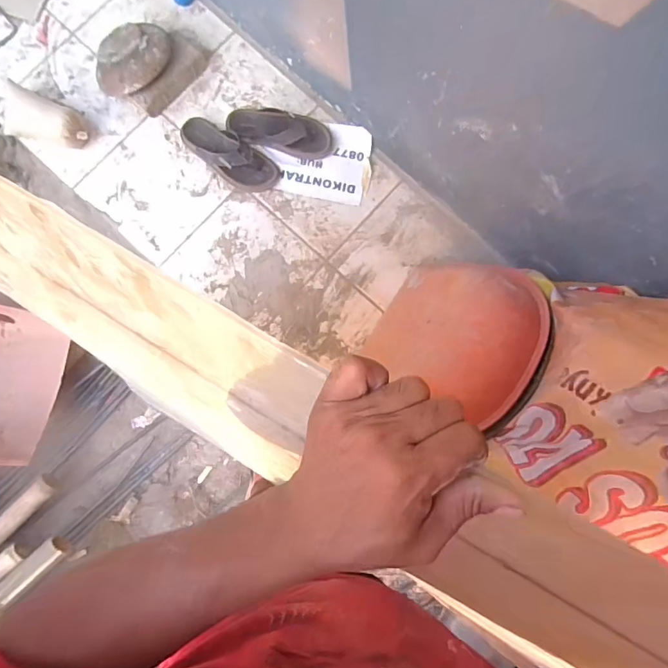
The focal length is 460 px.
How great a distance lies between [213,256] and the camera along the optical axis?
45.97 inches

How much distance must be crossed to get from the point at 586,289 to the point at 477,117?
422 mm

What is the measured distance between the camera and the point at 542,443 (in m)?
0.74

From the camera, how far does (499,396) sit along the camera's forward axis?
81.0 centimetres

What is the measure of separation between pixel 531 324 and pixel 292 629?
0.67 meters

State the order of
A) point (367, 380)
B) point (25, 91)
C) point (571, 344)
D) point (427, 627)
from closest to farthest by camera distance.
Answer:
point (367, 380) < point (427, 627) < point (571, 344) < point (25, 91)

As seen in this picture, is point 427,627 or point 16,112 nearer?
point 427,627

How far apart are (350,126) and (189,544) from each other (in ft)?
3.75

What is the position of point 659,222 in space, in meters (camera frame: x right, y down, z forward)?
(0.541, -0.185, 0.768)

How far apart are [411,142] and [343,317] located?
1.456 feet

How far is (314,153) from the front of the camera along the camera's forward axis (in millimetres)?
1202

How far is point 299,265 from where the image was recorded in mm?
1171

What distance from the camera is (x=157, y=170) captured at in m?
1.20

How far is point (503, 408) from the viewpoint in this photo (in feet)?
2.68

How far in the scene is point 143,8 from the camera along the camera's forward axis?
1265mm

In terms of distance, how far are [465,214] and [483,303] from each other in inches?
15.80

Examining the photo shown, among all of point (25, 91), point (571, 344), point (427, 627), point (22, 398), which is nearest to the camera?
point (427, 627)

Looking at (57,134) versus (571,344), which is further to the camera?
(57,134)

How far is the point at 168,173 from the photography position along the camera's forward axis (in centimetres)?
119.9

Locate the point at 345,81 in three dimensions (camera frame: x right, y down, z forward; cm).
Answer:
(2.7, -59.2, 108.7)

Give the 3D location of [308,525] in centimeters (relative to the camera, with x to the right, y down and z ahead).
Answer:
(-1.5, 10.9, 25.7)

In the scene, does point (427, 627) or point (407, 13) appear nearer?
point (427, 627)

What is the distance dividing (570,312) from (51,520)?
1397 millimetres
